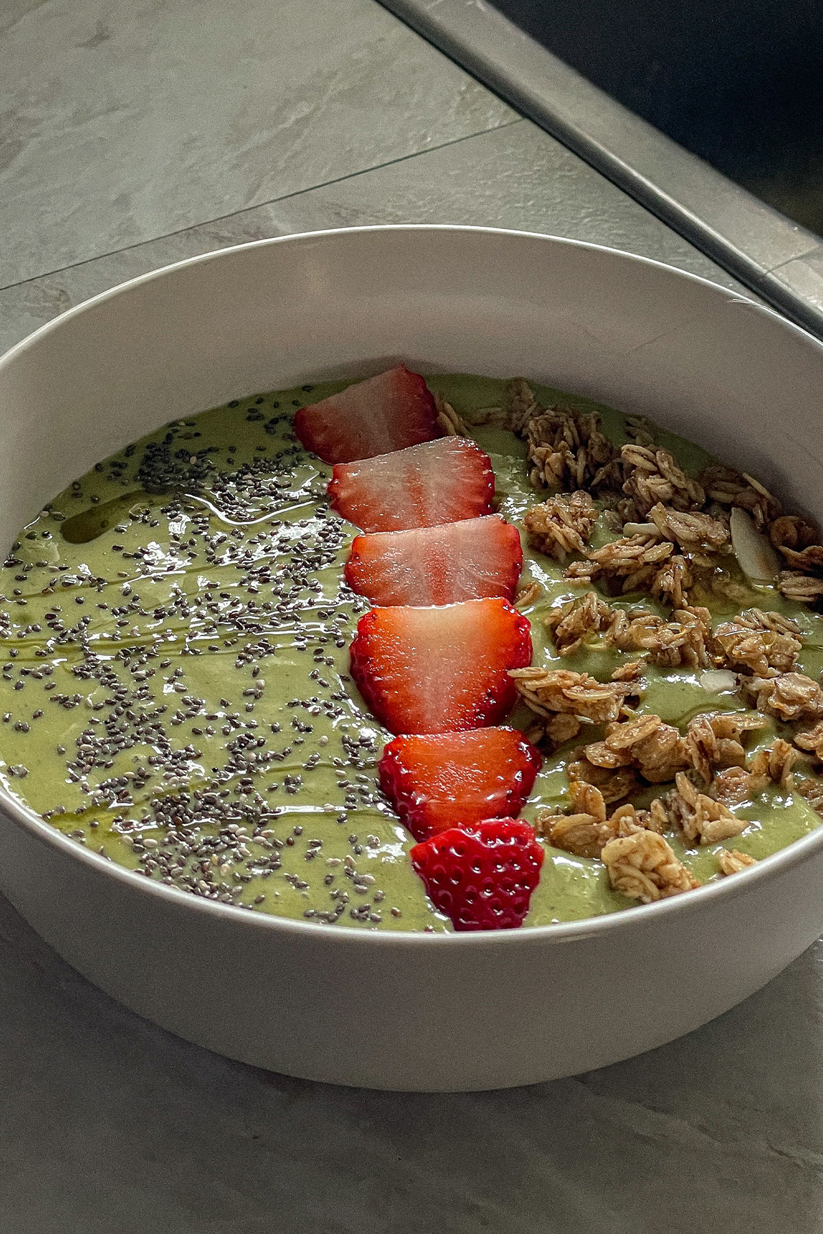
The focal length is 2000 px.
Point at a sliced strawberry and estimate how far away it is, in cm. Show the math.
Pixel: (441, 664)
Endpoints: (353, 676), (531, 652)
Apparent span = √((531 − 353)² + (676 − 652)²) = 180 px
Physical span ≈ 3.0 cm
Distance from the camera = focal length × physical span / apparent span = 2000 × 3.0 / 180 = 33.3 cm
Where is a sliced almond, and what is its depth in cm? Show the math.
Pixel: (753, 548)
Endpoints: (733, 509), (769, 581)
Apparent span = √((769 − 733)² + (581 − 509)²) = 80 px
Physical span ≈ 1.5 cm
Distance from the camera = focal length × physical span / apparent span = 2000 × 1.5 / 80 = 37.5 cm
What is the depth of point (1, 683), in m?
0.343
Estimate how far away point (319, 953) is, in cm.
26.9
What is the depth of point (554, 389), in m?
0.398
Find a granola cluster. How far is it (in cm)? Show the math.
Pixel: (633, 631)
Endpoints: (544, 618), (711, 642)
Apparent span = √((711 − 544)² + (642 − 618)²) = 169 px
Physical span ≈ 2.9 cm
Distance from the camera = focal length × physical span / apparent span = 2000 × 2.9 / 169 = 34.3 cm
